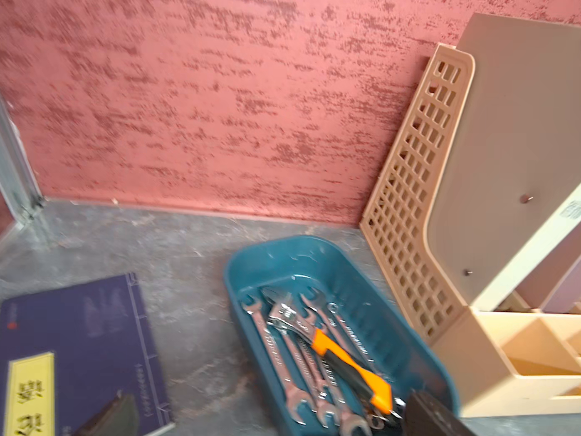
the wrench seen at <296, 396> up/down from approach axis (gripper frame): 17.0 cm down.
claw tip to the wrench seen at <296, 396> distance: 21.5 cm.
